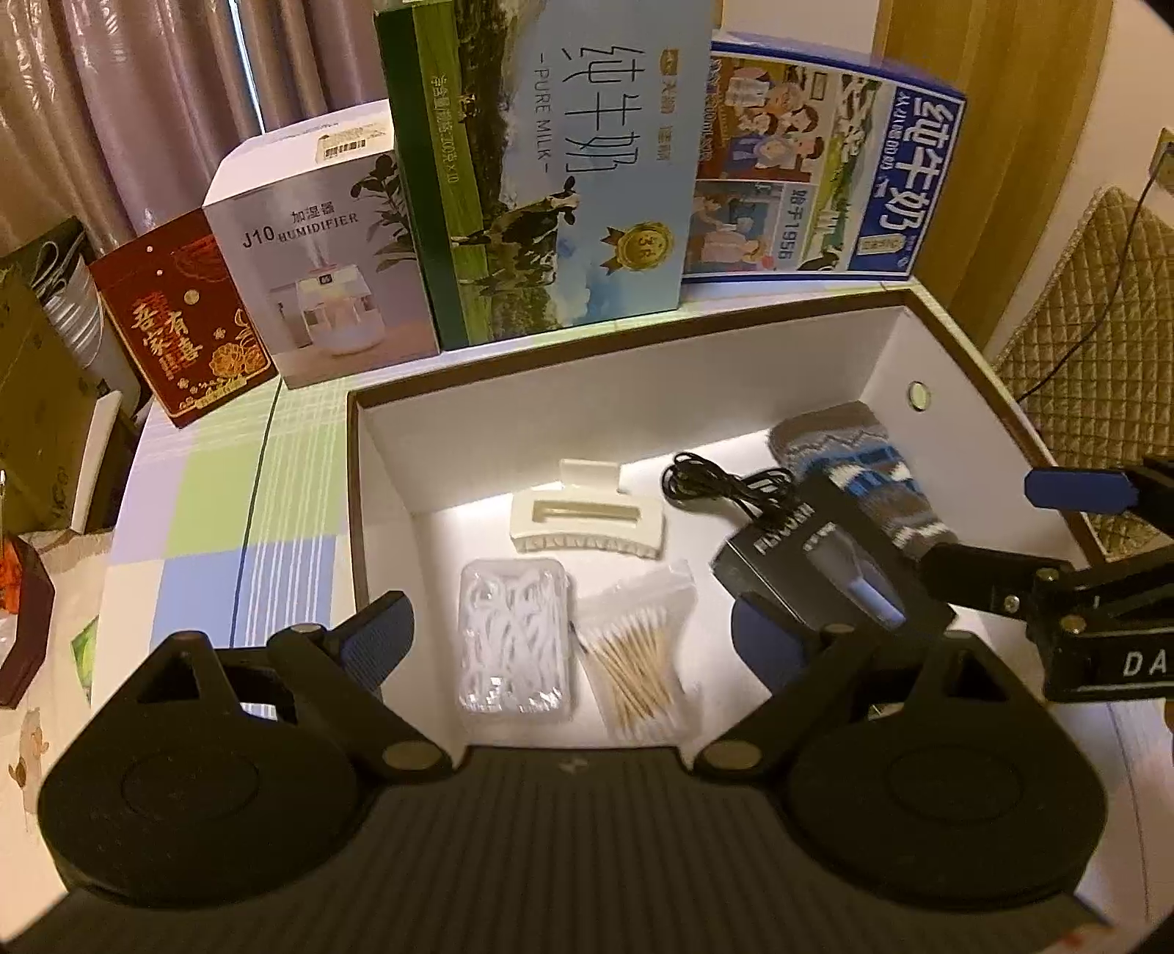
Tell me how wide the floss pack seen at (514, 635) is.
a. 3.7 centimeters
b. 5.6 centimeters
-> b.
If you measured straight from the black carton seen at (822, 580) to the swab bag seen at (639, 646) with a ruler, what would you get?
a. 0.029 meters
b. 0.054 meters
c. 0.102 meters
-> c.
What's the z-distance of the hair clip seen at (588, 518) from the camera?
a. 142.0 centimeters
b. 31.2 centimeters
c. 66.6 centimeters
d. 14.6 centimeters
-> b.
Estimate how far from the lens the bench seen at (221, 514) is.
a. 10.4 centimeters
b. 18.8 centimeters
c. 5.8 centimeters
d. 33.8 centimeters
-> d.
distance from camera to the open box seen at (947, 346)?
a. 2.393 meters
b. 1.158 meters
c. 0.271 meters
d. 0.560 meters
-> c.
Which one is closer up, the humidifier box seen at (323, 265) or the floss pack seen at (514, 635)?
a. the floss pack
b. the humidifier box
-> a.
